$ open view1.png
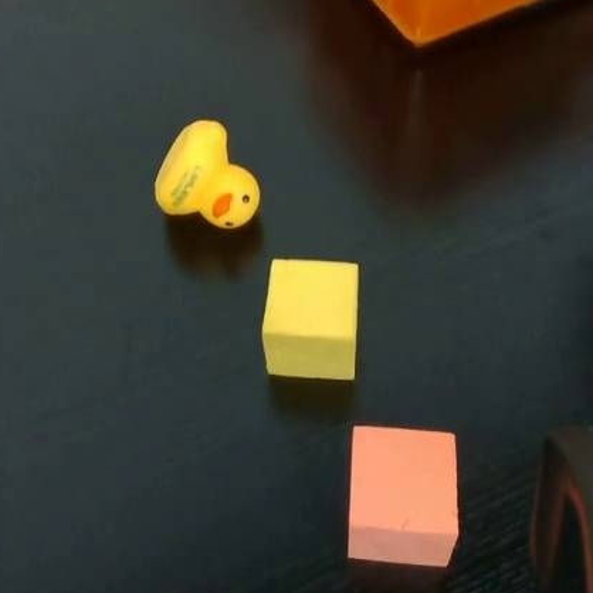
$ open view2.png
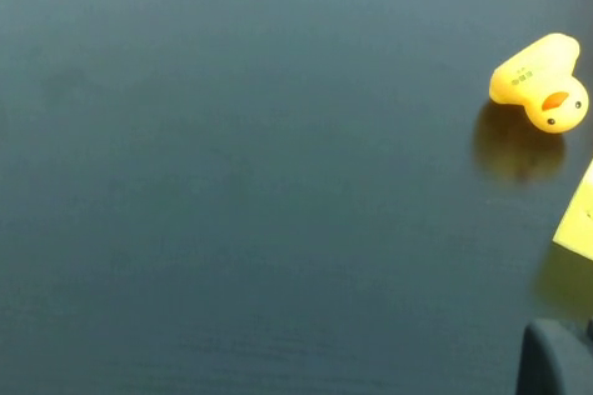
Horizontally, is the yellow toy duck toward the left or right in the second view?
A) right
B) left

A

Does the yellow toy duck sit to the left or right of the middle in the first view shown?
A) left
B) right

A

